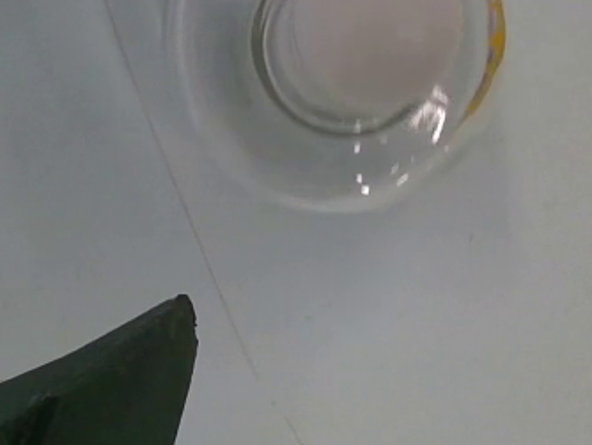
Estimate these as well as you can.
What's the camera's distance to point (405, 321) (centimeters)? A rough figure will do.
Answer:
22
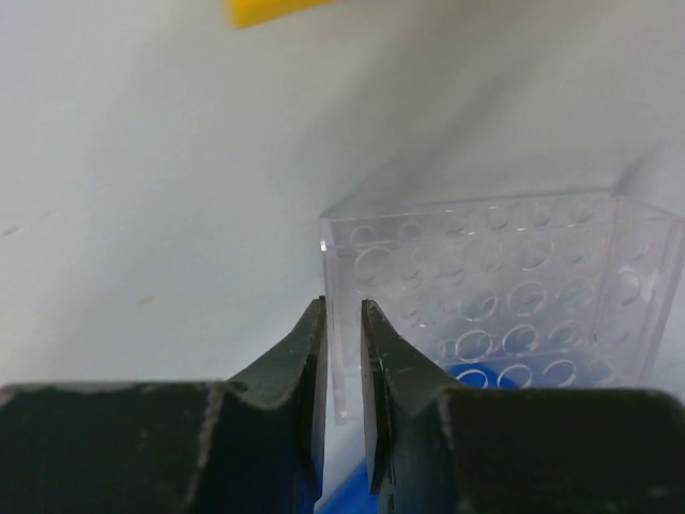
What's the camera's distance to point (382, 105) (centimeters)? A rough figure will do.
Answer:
15
